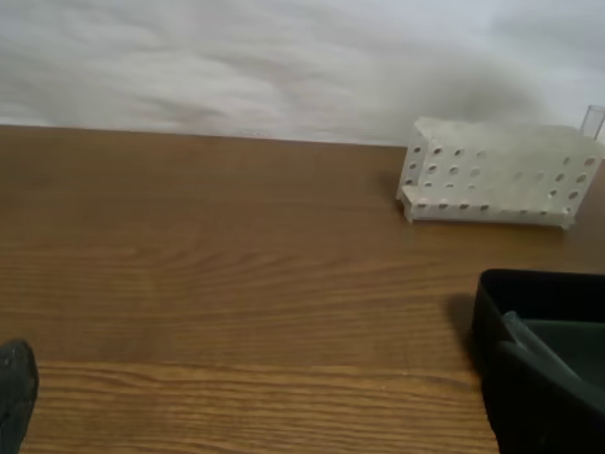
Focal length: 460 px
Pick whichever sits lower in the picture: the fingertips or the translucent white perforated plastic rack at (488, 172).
the fingertips

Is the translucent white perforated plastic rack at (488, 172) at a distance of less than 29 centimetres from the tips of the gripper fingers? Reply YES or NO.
NO

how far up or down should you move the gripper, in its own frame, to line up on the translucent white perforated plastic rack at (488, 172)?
down: 10.2 centimetres

